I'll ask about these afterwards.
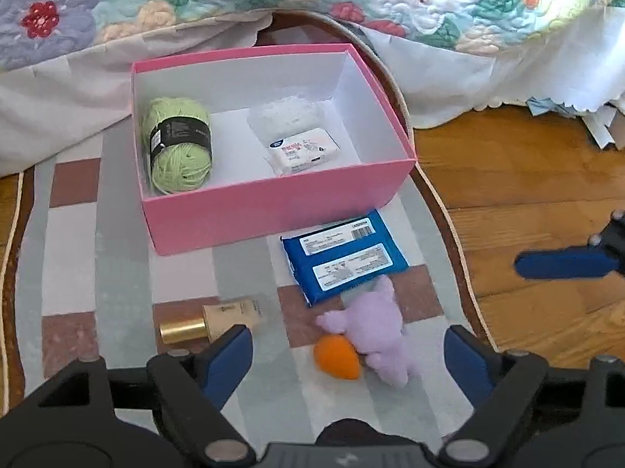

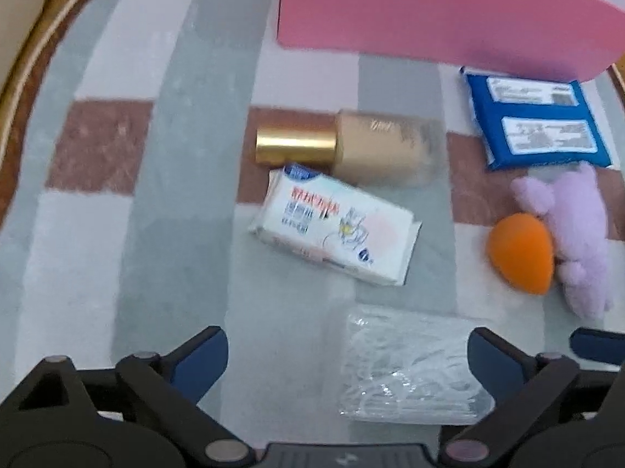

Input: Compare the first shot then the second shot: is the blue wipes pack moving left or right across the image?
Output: Right.
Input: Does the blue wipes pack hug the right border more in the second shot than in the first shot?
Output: Yes.
